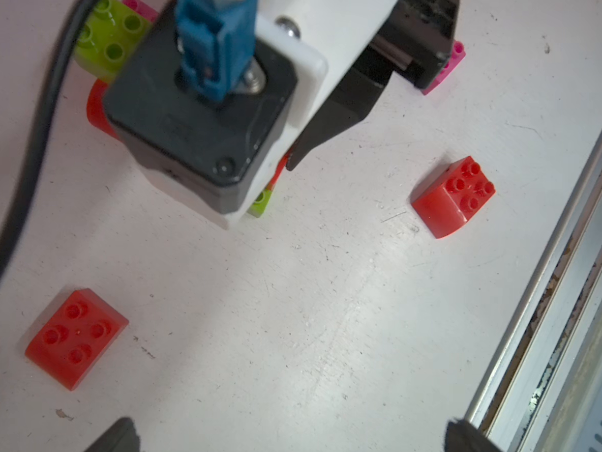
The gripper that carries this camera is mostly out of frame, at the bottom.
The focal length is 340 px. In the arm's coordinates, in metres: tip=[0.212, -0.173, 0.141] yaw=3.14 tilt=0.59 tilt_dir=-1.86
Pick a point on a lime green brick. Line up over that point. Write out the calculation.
Lime green brick: at (115, 29)
Where the gripper would land: (249, 349)
Gap right in the image ≈ -0.070 m
Gap up in the image ≈ 0.154 m
Image right, in the arm's axes = (cos(yaw), sin(yaw)) = (cos(3.14), sin(3.14)) = (-1.000, 0.002)
Image up, in the arm's axes = (-sin(yaw), cos(yaw)) = (-0.002, -1.000)
Move = gap right · image right + gap up · image up = -0.070 · (-1.000, 0.002) + 0.154 · (-0.002, -1.000) = (0.070, -0.154) m
New position = tip + move = (0.212, -0.173) + (0.070, -0.154) = (0.282, -0.327) m
Distance to move = √(0.070² + (-0.154)²) = 0.169 m
Lined up already (within 0.02 m)? 0.169 ≥ 0.02, so no
